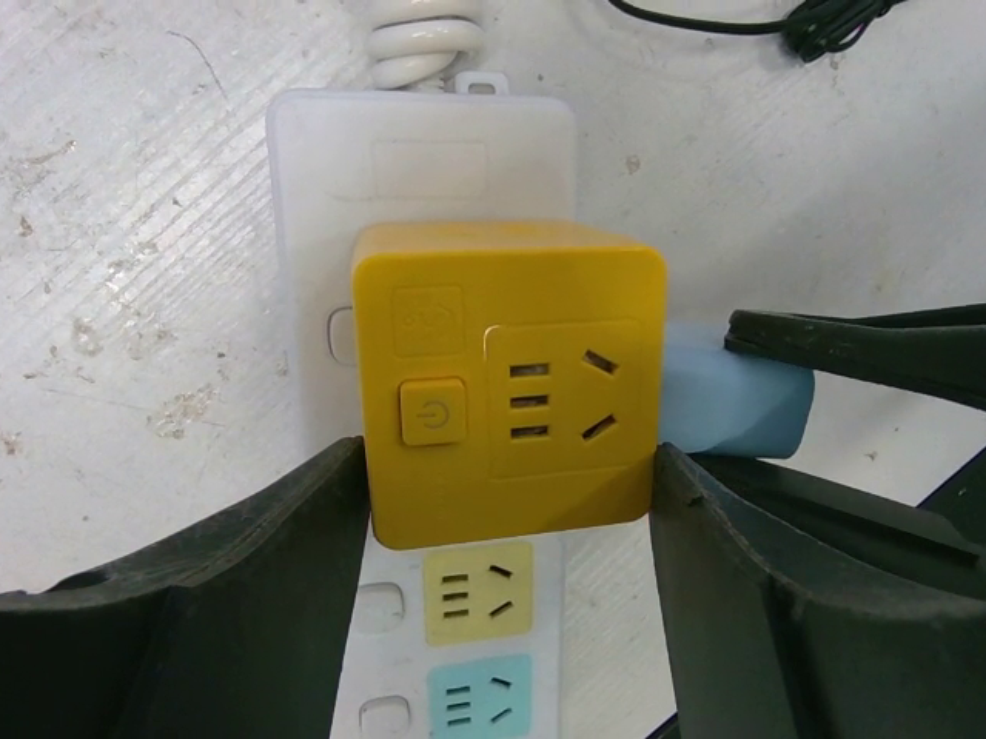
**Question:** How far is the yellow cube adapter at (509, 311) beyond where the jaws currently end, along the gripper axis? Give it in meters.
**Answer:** 0.006

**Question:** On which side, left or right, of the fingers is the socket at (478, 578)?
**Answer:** left

